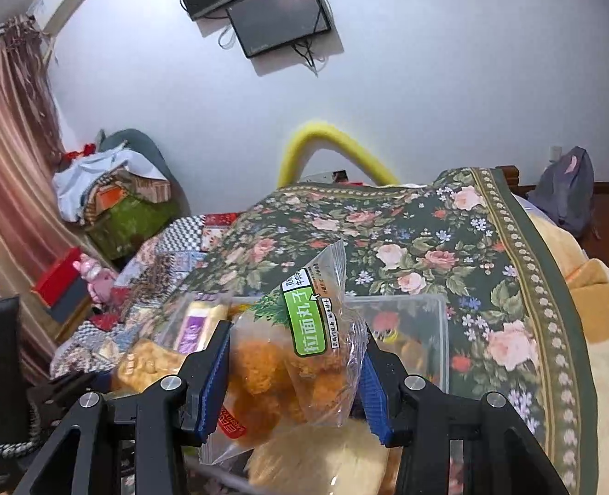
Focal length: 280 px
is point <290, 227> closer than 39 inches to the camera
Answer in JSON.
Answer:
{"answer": true}
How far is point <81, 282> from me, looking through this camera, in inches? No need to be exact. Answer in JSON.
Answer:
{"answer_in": 34}
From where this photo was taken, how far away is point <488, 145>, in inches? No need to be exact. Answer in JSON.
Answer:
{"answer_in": 43}
